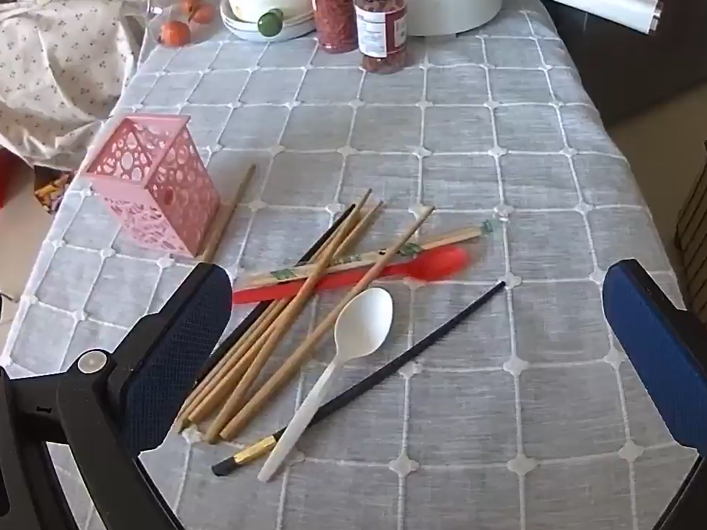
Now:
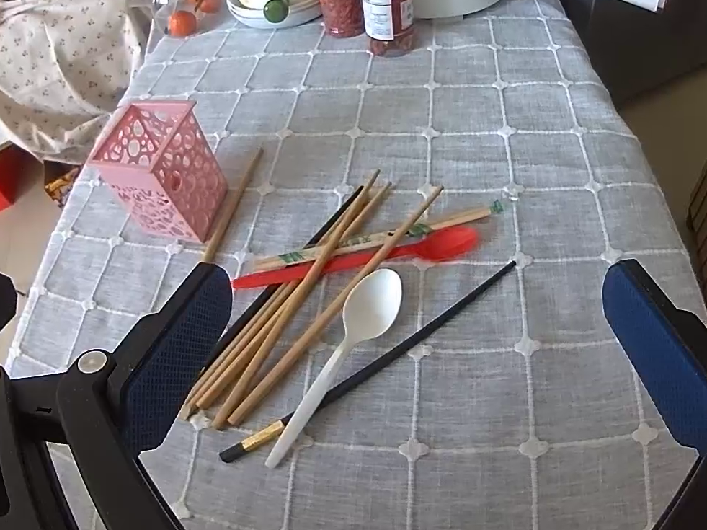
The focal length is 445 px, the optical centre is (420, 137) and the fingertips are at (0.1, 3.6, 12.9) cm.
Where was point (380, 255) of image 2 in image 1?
[372, 273]
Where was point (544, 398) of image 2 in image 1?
[532, 416]
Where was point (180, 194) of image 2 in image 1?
[173, 208]
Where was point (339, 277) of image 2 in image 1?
[331, 294]
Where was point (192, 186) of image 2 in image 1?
[185, 200]
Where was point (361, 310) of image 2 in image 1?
[352, 328]
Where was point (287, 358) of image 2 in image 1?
[280, 374]
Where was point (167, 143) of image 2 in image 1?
[161, 157]
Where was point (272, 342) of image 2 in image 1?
[264, 358]
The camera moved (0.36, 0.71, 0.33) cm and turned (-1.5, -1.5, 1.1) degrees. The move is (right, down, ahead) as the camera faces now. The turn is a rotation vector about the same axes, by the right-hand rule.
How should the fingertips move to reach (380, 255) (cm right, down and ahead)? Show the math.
In image 1: (372, 273)
Lens distortion: small
Without the rotation = (372, 273) rotated by (1.5, 1.5, -1.1) degrees = (387, 261)
Disparity in x = 387 - 380 = 7 px, too small to triangulate
Depth ≈ 30.8 cm
Right of the camera = (x - centre x) · depth / focal length = (380 - 420) · 30.8 / 445 = -2.8 cm
Down from the camera = (y - centre y) · depth / focal length = (255 - 137) · 30.8 / 445 = 8.2 cm
Offset = (right, down, depth) - fingertips = (-2.8, 8.2, 30.8) - (0.1, 3.6, 12.9) = (-2.9, 4.6, 17.9) cm
Would the fingertips close on that exact spot? no
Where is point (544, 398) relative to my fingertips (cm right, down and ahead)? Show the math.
In image 1: (532, 416)
Lens distortion: too large to triangulate
Depth ≈ 23.6 cm
Right of the camera ≈ 7.7 cm
Down from the camera ≈ 16.3 cm
Offset = (right, down, depth) - fingertips = (7.7, 16.3, 23.6) - (0.1, 3.6, 12.9) = (7.6, 12.7, 10.7) cm
Would the fingertips close on that exact spot? no
